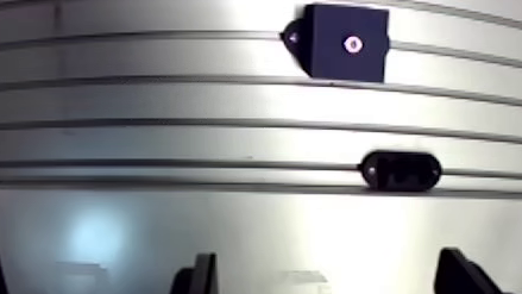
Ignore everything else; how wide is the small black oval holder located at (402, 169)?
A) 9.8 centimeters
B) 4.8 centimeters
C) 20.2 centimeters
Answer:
B)
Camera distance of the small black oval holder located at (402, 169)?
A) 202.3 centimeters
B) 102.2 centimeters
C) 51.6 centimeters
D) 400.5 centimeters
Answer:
C)
